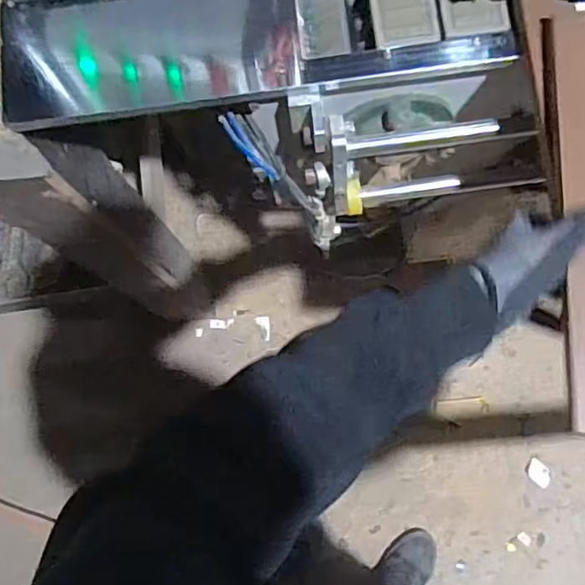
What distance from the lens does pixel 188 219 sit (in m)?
1.55

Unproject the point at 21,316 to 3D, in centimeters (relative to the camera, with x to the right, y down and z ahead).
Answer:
(-68.6, 6.3, 151.2)

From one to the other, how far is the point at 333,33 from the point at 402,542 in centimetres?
110.7

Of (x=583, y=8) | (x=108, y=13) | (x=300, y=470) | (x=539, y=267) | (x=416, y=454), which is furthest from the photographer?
(x=416, y=454)

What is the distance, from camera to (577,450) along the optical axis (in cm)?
133.7

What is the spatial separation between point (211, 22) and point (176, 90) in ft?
0.37

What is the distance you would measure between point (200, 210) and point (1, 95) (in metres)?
0.94

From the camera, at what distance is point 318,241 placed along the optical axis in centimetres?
83.4

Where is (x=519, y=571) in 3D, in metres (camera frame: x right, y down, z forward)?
(0.511, 0.628, 1.303)

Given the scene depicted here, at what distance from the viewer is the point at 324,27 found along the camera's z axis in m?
0.57

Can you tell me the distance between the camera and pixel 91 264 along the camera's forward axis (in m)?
1.05

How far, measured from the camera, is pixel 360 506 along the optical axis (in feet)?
4.41

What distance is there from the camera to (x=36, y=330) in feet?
4.95

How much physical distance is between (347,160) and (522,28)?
19.0 centimetres

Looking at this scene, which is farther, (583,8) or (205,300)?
(205,300)

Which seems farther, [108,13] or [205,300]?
[205,300]

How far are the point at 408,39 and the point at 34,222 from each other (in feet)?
2.11

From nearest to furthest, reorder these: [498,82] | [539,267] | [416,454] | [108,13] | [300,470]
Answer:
1. [300,470]
2. [539,267]
3. [498,82]
4. [108,13]
5. [416,454]

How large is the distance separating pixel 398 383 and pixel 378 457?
1.05 meters

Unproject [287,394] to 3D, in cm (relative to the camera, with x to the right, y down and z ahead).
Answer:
(-0.3, 6.3, 36.5)

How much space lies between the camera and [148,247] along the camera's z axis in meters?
1.05

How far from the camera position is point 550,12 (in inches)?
20.57

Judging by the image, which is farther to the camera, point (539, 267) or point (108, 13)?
point (108, 13)
